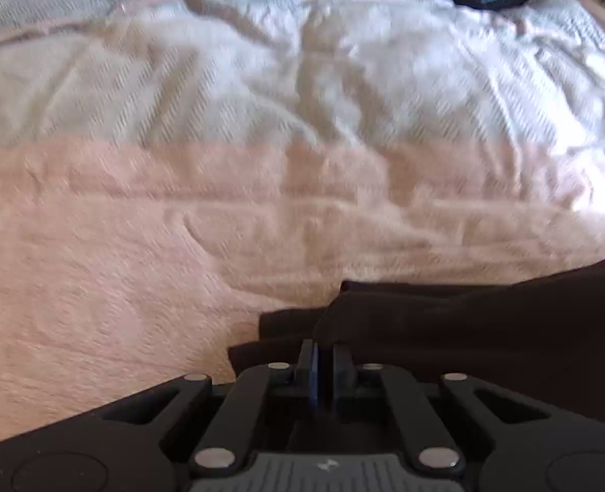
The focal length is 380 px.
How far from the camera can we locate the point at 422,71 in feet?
1.003

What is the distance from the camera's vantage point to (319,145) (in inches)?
10.61

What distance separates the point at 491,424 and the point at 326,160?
0.221m

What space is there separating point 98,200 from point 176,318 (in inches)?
4.33

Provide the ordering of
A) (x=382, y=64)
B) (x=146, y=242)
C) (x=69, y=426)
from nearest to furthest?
(x=69, y=426) → (x=146, y=242) → (x=382, y=64)

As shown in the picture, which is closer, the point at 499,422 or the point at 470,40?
the point at 499,422

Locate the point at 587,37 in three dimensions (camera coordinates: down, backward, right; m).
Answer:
(-0.314, -0.391, 0.409)

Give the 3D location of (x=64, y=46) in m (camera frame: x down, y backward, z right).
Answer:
(-0.245, -0.361, -0.293)

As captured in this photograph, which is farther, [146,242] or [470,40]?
[470,40]

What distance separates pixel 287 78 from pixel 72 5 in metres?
0.420

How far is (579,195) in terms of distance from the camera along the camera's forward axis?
24.1 centimetres

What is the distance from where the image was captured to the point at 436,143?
0.881ft

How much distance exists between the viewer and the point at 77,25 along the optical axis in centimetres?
38.8

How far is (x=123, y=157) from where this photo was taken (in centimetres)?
26.4

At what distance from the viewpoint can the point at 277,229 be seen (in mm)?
236

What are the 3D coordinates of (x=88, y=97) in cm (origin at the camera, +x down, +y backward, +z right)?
(-13.9, -30.3, -20.0)

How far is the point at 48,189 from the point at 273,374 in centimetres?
25.3

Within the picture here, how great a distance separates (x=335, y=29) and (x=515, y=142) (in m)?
0.208

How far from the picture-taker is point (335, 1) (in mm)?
379

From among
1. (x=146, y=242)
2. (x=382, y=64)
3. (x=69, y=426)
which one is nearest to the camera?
(x=69, y=426)

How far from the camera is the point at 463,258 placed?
223 millimetres

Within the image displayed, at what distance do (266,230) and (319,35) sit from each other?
0.743 ft
